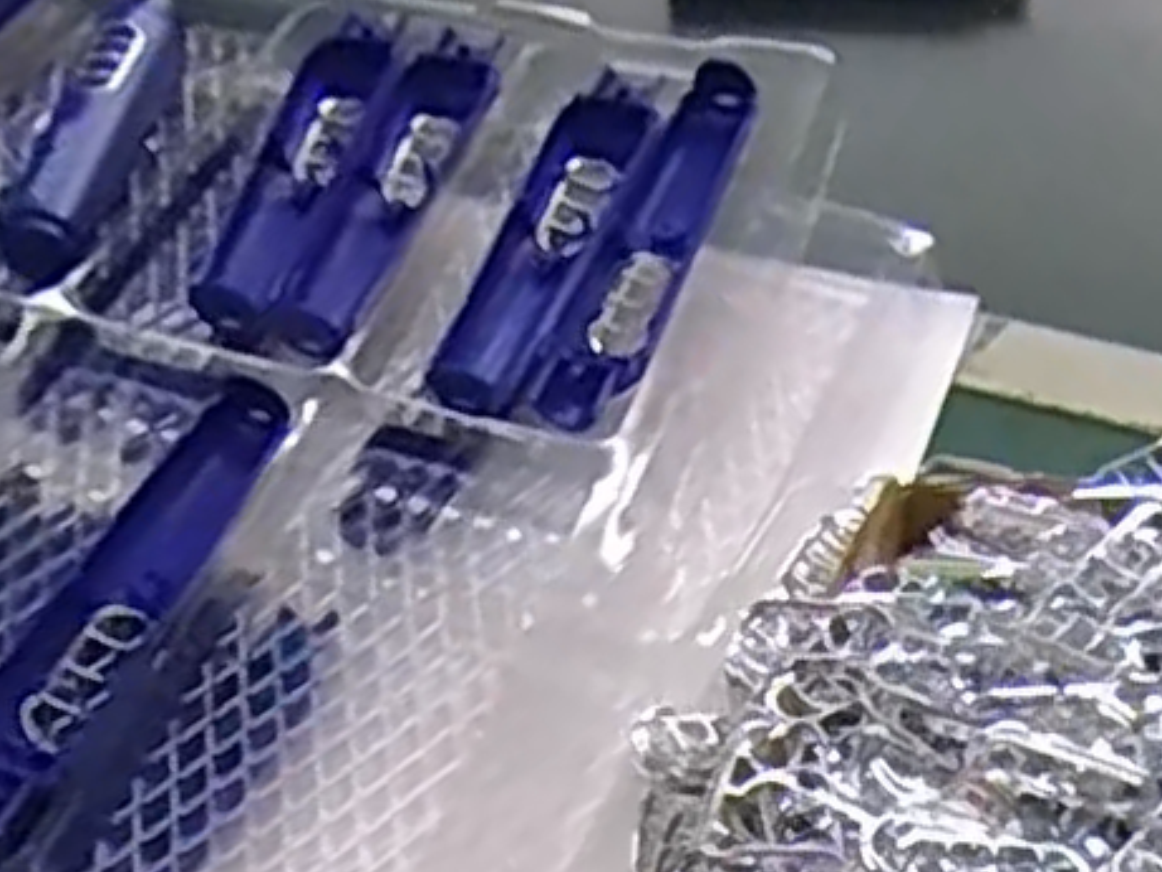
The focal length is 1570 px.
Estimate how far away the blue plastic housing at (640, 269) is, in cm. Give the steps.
Edge pixels: (748, 75), (556, 428)
True size ≈ 14.7 cm
Size in pixels = √((748 − 556)² + (428 − 75)²) = 402 px
Distance from the camera = focal length × true size ÷ size in pixels = 1570 × 14.7 ÷ 402 = 57.4 cm
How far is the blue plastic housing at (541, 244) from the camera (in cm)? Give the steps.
Edge pixels: (620, 84), (454, 412)
True size ≈ 13.7 cm
Size in pixels = √((620 − 454)² + (412 − 84)²) = 368 px
Distance from the camera = focal length × true size ÷ size in pixels = 1570 × 13.7 ÷ 368 = 58.4 cm
